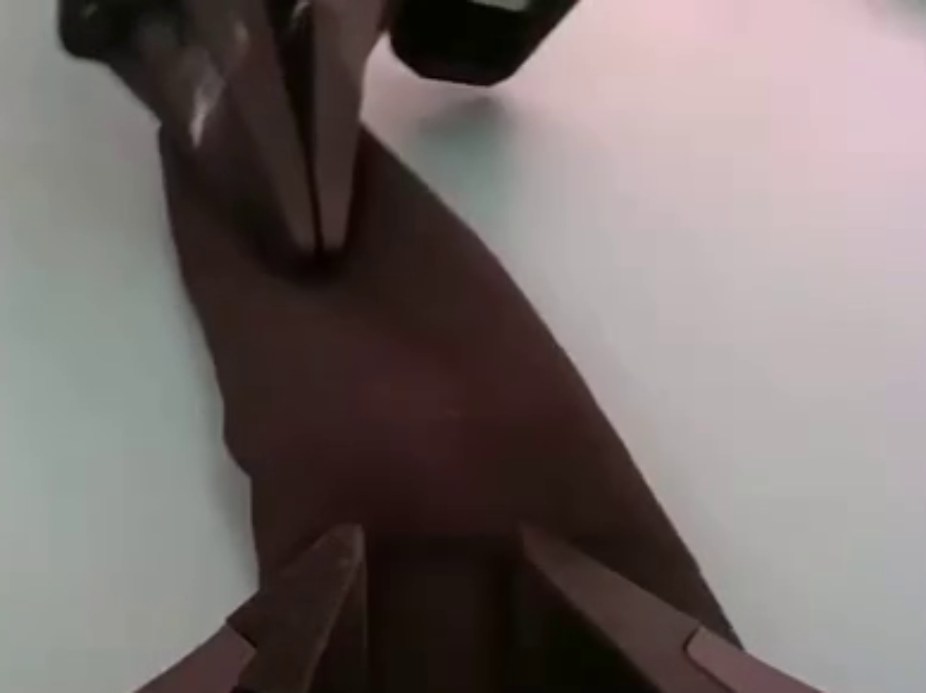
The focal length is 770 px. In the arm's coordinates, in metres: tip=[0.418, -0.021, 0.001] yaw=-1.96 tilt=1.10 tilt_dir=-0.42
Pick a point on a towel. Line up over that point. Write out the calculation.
Towel: at (401, 406)
Where the gripper would land: (434, 581)
Offset right in the picture ≈ -0.005 m
Offset up in the picture ≈ 0.035 m
Picture right, in the arm's axes = (cos(yaw), sin(yaw)) = (cos(-1.96), sin(-1.96)) = (-0.379, -0.925)
Picture up, in the arm's axes = (-sin(yaw), cos(yaw)) = (0.925, -0.379)
Move = offset right × picture right + offset up × picture up = -0.005 × (-0.379, -0.925) + 0.035 × (0.925, -0.379) = (0.034, -0.009) m
Target = tip + move = (0.418, -0.021) + (0.034, -0.009) = (0.452, -0.030) m
Distance to move = √(0.034² + (-0.009)²) = 0.035 m
Lined up before moving (within 0.02 m)? 0.035 ≥ 0.02, so no
